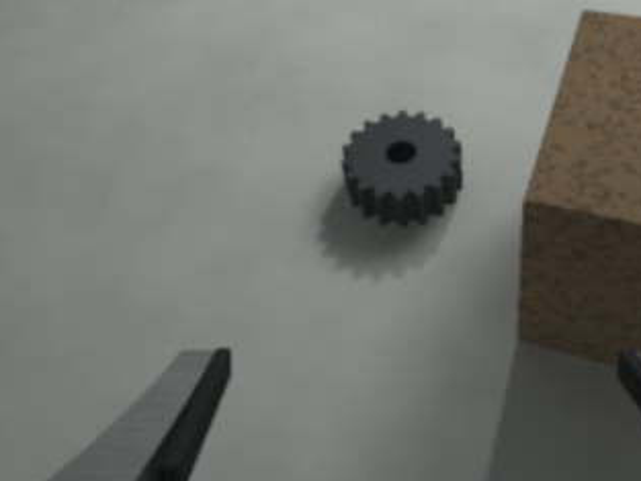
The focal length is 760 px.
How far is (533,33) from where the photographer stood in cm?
34.7

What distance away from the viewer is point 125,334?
28.4 centimetres

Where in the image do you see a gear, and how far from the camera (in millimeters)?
(402, 183), 281 millimeters

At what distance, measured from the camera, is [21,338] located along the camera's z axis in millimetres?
290

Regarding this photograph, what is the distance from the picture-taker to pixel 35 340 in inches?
11.37
